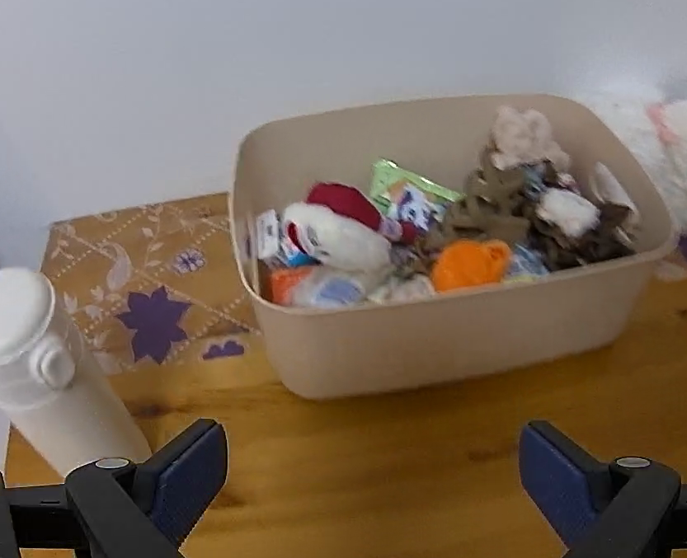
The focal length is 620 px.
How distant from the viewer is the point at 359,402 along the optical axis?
44.5 centimetres

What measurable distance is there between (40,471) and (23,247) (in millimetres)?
295

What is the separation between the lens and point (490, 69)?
50.7cm

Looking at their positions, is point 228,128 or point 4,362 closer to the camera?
point 4,362

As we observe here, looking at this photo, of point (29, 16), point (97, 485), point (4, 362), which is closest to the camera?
point (97, 485)

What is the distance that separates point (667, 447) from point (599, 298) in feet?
0.453

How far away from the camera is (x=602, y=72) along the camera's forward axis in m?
0.503

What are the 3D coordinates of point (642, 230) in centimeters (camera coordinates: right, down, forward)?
(21.7, -3.7, 41.0)

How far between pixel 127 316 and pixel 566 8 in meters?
0.460

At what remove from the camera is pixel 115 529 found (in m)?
0.078

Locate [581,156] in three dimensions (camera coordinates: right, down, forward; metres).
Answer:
(0.195, -0.102, 0.473)

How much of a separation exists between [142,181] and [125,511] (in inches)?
21.18

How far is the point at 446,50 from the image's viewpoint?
19.48 inches

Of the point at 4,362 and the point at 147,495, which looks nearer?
the point at 147,495

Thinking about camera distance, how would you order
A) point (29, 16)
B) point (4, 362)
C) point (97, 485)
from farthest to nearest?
1. point (29, 16)
2. point (4, 362)
3. point (97, 485)

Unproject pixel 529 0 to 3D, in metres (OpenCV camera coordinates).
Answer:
(0.152, -0.233, 0.458)

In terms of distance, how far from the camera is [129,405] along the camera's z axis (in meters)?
0.456

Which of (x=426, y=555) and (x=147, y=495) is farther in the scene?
(x=426, y=555)

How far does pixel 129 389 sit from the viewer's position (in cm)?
46.5

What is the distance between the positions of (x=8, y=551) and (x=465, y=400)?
0.397 meters

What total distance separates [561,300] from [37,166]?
0.490 metres

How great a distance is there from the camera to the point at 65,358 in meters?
0.314

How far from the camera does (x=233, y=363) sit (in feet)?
1.569
